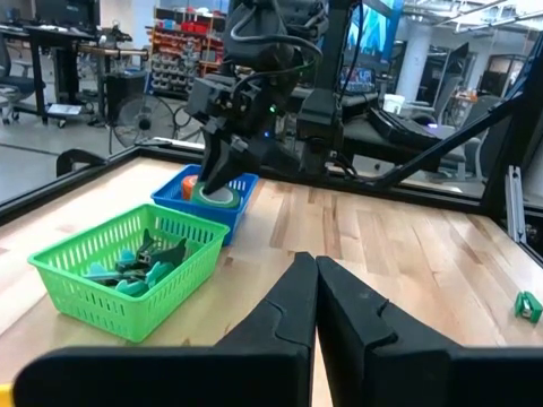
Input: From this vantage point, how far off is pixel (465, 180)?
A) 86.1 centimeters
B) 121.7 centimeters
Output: A
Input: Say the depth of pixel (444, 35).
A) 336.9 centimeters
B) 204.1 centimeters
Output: A
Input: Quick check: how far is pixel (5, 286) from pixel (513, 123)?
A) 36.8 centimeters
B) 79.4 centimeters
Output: B
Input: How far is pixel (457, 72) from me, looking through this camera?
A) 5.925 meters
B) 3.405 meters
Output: B
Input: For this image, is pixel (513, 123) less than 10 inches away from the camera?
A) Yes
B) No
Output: B
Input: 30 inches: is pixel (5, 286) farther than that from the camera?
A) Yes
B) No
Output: B
